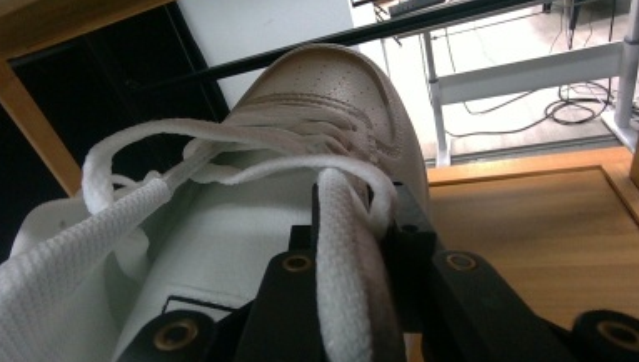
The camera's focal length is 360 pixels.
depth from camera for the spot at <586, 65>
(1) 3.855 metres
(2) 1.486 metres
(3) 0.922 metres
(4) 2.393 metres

2

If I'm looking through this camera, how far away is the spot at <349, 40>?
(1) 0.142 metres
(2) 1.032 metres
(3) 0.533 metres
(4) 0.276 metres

2

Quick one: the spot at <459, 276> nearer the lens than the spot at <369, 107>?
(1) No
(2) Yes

2

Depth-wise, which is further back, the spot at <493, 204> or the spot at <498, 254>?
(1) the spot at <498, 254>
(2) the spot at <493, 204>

2

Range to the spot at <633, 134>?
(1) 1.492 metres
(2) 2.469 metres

1

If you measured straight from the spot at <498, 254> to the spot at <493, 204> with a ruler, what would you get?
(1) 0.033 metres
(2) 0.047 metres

2

